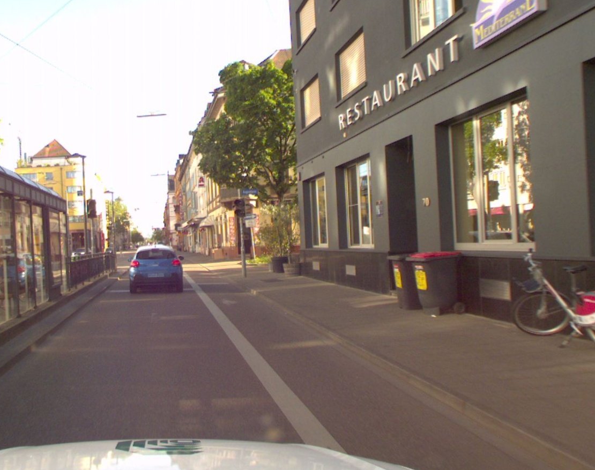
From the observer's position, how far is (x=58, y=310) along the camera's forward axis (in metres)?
10.5

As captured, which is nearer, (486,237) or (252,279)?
(486,237)

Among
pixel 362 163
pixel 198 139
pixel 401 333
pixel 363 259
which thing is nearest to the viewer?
pixel 401 333

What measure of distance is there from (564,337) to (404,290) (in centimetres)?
341

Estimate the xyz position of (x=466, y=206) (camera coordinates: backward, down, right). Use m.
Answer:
(-11.00, -0.52, 2.97)

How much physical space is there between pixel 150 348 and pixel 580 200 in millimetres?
5804

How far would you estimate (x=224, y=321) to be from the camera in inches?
385

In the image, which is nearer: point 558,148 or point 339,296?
point 558,148

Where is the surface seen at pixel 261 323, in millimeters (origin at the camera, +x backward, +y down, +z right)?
(-9677, 1595, -688)

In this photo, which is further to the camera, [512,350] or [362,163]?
[362,163]

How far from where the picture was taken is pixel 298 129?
19324 mm

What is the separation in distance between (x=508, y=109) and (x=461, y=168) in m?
1.84

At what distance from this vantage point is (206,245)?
188ft

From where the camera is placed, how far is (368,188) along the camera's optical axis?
1433cm

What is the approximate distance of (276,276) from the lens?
1944cm

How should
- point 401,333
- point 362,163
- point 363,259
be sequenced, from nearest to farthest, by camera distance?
1. point 401,333
2. point 363,259
3. point 362,163

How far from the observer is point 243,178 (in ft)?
108

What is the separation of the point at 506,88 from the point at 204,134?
24.2 meters

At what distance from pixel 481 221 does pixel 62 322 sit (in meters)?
7.66

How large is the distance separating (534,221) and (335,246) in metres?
8.13

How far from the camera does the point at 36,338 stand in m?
7.32

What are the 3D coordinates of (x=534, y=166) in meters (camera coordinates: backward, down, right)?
(-8.33, -0.92, 3.07)

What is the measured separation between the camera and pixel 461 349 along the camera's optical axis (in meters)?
7.17
